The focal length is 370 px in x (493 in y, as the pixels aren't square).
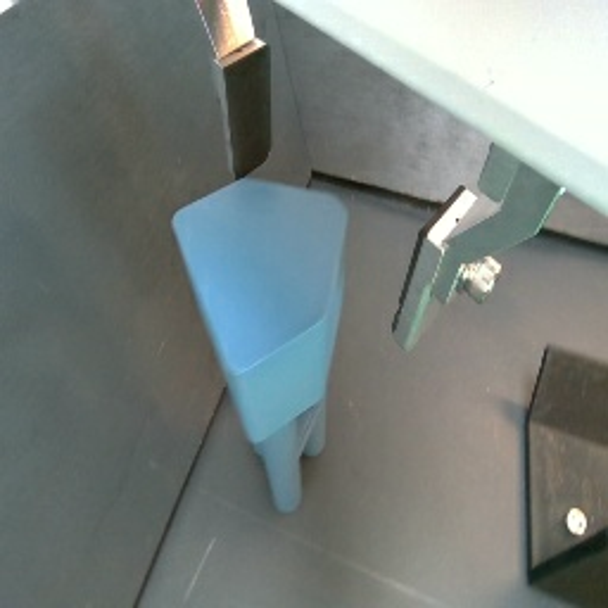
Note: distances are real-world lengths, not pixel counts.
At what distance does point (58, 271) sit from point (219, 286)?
0.443 ft

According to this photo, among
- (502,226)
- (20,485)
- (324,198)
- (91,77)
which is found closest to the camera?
(502,226)

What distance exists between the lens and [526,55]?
0.062m

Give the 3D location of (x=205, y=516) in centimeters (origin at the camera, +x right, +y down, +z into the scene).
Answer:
(-5.8, 10.0, 23.5)

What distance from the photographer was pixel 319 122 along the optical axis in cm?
37.3

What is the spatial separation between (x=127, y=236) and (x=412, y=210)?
0.254 metres

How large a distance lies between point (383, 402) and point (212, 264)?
0.576 ft

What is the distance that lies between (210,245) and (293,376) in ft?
0.152

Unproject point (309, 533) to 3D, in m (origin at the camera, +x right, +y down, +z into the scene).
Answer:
(0.008, 0.105, 0.228)

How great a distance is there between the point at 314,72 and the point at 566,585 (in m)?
0.356

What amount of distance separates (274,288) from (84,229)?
6.11 inches

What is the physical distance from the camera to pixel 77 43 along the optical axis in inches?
9.23

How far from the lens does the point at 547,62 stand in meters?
0.060

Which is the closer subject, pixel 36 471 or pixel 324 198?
pixel 324 198

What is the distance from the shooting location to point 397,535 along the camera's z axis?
0.226 meters

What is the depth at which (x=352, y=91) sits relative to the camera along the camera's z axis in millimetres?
361

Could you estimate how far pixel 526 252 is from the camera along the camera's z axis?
0.328 meters

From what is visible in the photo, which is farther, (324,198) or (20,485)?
(20,485)

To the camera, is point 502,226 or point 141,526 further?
point 141,526

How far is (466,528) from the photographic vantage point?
225 millimetres

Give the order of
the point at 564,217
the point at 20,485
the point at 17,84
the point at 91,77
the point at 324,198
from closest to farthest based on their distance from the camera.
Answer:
the point at 324,198, the point at 20,485, the point at 17,84, the point at 91,77, the point at 564,217

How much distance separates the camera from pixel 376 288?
31.6 centimetres

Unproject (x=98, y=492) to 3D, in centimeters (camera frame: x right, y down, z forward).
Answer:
(-10.9, 7.7, 20.3)
